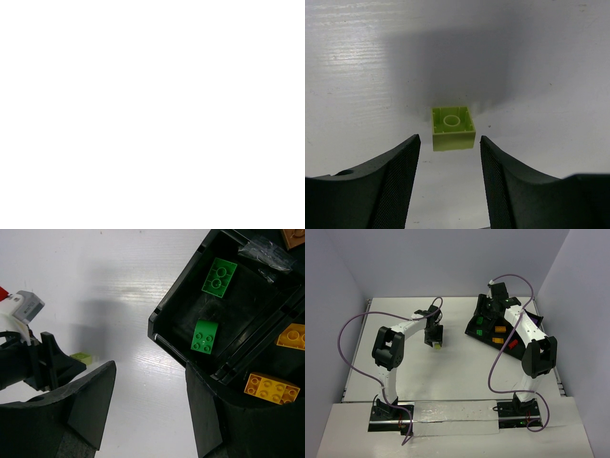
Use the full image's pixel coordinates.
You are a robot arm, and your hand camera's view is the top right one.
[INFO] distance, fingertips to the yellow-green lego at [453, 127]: 1.5 centimeters
